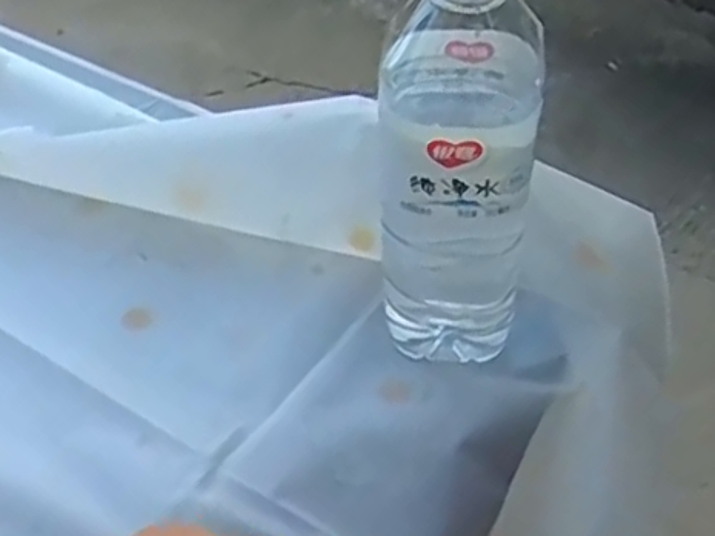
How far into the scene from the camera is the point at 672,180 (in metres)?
1.415

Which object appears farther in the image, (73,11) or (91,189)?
(73,11)

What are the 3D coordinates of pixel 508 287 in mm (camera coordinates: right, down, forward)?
(71, 9, 423)

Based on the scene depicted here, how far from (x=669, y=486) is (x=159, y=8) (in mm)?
1236

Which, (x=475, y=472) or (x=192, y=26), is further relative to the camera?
(x=192, y=26)

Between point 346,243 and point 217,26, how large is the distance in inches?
50.93

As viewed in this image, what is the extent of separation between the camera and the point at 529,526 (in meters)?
0.976

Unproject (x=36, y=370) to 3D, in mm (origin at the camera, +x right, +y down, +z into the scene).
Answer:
(-149, 48, 428)

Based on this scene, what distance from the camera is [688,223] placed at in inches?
49.38

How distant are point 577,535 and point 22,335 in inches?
27.59

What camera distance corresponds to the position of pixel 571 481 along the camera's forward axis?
980 mm

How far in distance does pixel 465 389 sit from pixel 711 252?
89.5 centimetres

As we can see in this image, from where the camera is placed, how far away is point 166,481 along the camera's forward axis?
0.385 meters

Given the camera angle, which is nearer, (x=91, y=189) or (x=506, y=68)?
(x=506, y=68)

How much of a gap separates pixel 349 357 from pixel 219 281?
87mm

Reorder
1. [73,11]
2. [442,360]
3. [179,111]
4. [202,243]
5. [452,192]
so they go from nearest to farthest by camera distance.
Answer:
[452,192] < [442,360] < [202,243] < [179,111] < [73,11]

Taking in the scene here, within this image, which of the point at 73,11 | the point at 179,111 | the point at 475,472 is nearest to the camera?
the point at 475,472

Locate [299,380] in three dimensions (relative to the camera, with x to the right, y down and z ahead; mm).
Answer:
(-27, 52, 421)

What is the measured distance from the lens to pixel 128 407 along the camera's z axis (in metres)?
0.410

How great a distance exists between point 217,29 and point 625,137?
0.756 metres

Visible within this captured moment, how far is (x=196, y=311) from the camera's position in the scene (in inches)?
18.00

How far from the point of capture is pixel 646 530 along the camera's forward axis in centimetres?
96.2

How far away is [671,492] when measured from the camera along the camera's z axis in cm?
96.5
